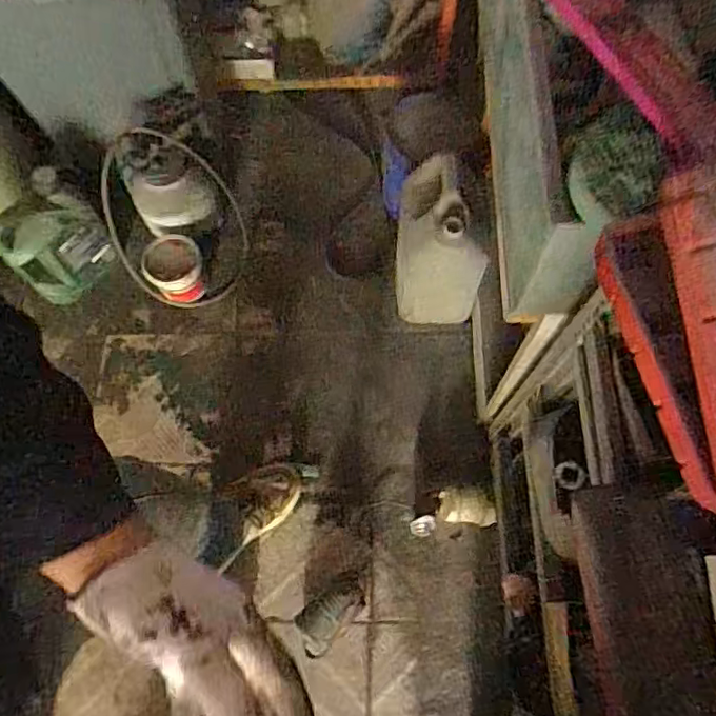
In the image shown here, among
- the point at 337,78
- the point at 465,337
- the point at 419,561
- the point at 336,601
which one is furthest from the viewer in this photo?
the point at 337,78

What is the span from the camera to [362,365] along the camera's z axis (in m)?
1.436

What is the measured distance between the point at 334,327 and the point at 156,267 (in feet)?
1.394

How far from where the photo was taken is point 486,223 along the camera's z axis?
1.098 metres

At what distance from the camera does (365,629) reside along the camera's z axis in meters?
1.216

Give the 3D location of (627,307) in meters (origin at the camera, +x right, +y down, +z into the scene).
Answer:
(0.214, -0.040, 0.494)

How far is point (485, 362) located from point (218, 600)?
105.4cm

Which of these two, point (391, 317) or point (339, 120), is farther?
point (339, 120)

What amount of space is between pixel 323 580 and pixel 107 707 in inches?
18.28

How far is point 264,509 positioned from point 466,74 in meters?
1.061

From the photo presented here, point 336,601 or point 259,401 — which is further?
point 259,401

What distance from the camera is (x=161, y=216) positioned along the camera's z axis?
1.429 m

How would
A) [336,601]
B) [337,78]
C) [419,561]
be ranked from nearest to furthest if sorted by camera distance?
1. [336,601]
2. [419,561]
3. [337,78]

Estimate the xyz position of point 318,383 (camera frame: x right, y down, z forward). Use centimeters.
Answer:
(-9.1, 6.0, 143.5)

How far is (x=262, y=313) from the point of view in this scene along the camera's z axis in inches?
58.79

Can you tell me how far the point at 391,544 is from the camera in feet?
4.098

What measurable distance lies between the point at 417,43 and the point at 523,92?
0.731 m

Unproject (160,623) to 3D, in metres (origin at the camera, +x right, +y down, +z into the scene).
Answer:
(-0.099, 0.133, 0.312)

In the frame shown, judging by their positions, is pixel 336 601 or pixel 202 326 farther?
pixel 202 326

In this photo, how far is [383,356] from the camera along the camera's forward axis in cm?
143.4

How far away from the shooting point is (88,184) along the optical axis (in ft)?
4.526

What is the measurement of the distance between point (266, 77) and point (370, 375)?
83.6 centimetres

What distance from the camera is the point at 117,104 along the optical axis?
4.805 feet
